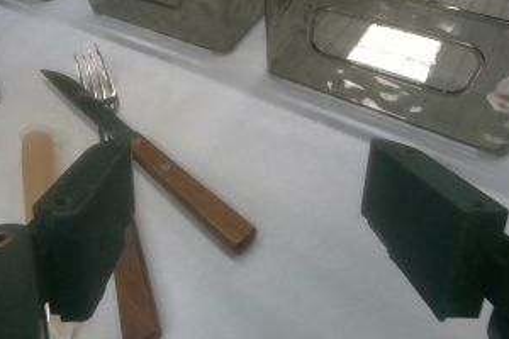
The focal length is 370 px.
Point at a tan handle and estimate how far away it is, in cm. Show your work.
Pixel: (139, 319)
Endpoints: (115, 284), (149, 278)
Span in the image = √((149 - 115)² + (284 - 278)²) = 35 px
Physical span ≈ 1.5 cm
Depth = focal length × physical span / span in the image = 370 × 1.5 / 35 = 15.9 cm
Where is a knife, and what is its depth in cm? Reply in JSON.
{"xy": [234, 231], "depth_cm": 17.8}
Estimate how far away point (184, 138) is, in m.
0.232
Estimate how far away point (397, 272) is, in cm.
16.7
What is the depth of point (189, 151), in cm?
22.5
